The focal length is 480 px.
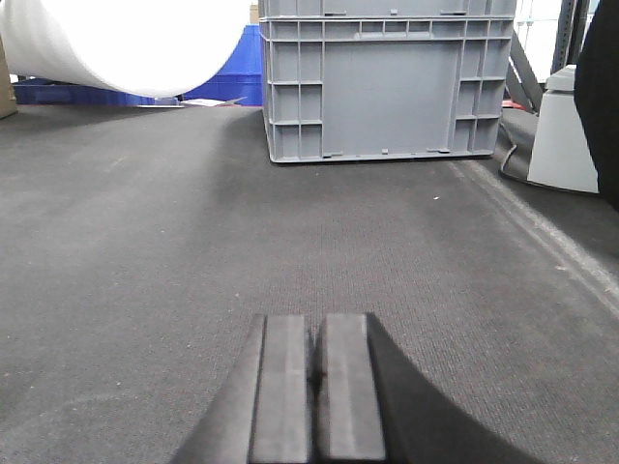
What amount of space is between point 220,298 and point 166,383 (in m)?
0.109

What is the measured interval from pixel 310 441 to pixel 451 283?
39.9 centimetres

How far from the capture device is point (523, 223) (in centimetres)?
57.3

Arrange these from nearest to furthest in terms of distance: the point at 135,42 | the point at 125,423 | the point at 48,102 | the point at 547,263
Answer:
the point at 125,423 → the point at 547,263 → the point at 135,42 → the point at 48,102

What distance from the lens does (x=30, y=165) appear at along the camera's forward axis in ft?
2.652

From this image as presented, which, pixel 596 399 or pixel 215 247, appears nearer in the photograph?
pixel 596 399

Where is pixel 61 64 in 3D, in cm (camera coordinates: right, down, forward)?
(-57.4, -35.1, 111.2)

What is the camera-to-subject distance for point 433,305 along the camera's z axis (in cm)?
41.4

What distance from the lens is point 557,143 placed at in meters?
0.655

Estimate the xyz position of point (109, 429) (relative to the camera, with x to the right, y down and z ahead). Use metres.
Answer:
(-0.122, 0.130, 0.293)

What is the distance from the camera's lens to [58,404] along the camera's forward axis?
12.27 inches

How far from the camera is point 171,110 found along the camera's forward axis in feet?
4.149

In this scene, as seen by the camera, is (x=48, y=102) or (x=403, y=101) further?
(x=48, y=102)

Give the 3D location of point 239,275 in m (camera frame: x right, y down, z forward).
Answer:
(-0.069, 0.059, 0.465)

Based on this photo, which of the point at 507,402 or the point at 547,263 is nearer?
the point at 507,402

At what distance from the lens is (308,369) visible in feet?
0.287

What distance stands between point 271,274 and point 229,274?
0.041 metres

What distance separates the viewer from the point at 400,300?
0.423 m

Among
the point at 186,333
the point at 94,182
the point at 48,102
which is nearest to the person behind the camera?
the point at 186,333

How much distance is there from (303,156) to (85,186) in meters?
0.339

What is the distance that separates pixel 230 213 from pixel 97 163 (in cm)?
34.3

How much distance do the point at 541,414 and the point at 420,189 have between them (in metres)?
0.423

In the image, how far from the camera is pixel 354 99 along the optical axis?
2.557ft
